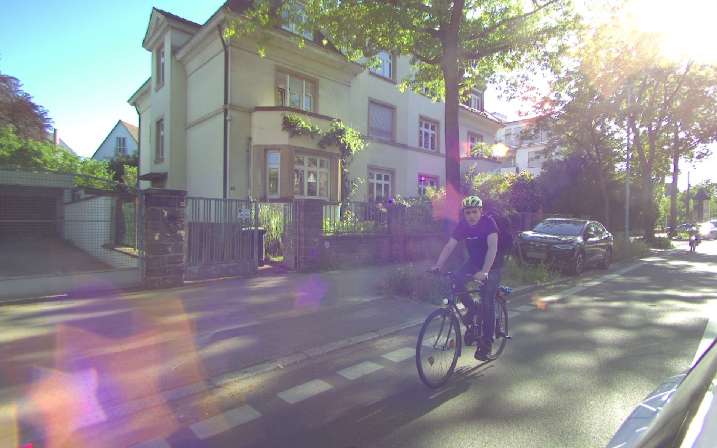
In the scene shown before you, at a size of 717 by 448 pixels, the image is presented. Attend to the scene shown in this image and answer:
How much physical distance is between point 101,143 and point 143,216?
5704 centimetres

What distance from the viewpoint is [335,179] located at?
1482 centimetres

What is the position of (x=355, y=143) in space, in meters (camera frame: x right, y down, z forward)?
(0.07, -3.11, 15.63)

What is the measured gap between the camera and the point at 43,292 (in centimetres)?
595

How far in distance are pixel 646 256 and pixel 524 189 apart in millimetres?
8181

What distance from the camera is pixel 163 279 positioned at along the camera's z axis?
22.9 feet

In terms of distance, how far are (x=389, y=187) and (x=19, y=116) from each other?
38.8 m

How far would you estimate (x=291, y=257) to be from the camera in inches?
381

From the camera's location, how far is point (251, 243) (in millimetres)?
8425

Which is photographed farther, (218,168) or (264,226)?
(218,168)

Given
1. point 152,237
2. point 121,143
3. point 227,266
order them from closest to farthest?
point 152,237, point 227,266, point 121,143

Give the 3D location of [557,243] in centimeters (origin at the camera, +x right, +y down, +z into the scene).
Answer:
(583, 67, 1059)

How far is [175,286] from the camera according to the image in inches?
278

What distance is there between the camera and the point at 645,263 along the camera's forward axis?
13.6 metres

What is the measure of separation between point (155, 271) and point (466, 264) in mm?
5676

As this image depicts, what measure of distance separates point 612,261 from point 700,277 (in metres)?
2.68

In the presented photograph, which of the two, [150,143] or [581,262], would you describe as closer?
[581,262]

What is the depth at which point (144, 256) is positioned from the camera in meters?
7.14

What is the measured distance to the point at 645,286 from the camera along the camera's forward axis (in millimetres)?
8715

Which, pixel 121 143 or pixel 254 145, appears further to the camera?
pixel 121 143

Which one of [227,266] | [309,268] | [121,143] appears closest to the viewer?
[227,266]

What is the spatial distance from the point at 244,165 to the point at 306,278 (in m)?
6.77

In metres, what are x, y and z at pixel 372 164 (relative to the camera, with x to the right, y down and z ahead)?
(0.94, -2.58, 18.07)
